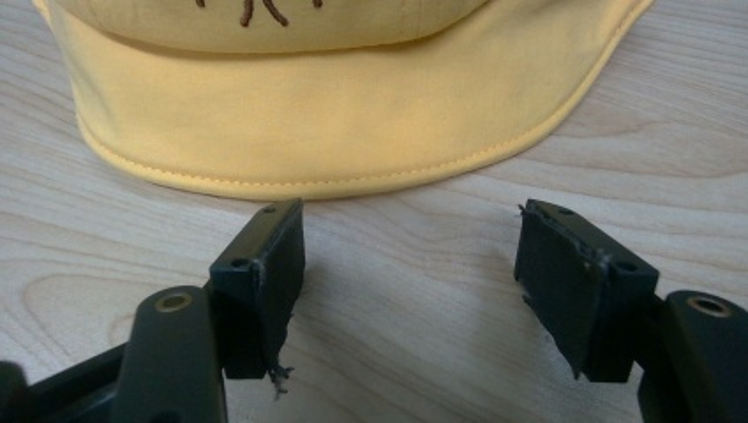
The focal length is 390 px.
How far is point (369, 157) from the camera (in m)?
0.12
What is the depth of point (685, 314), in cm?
5.9
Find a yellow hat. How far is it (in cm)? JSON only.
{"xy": [309, 99], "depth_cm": 11.3}
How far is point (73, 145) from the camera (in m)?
0.13
